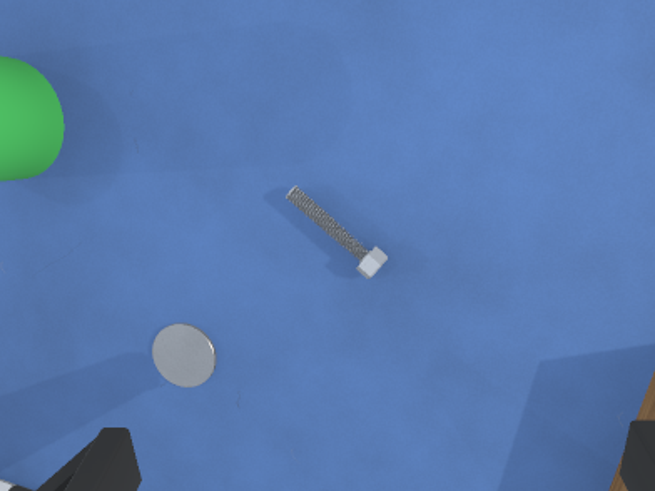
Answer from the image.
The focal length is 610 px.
Camera-to-pixel (331, 2) range? Tell me briefly.
The distance from the camera to pixel (331, 2) is 20.1 centimeters.
Quick one: pixel (627, 256) or pixel (10, 242), which is farther out from the camera? Answer in a sentence.
Comparing how far pixel (10, 242) and pixel (627, 256) are from the camera, the farther is pixel (10, 242).
Of pixel (49, 329) and pixel (615, 481), which has the smaller depth? Answer in a sentence.
Of pixel (49, 329) and pixel (615, 481), the lower depth value goes to pixel (615, 481).
Tell me the distance between the camera and the coin at (184, 354). Answer in a sentence.
The image puts the coin at (184, 354) at a depth of 23.5 centimeters.
Depth reading at the bolt at (338, 234)? Answer in a sentence.
The range from the camera to the bolt at (338, 234) is 20.7 centimeters.
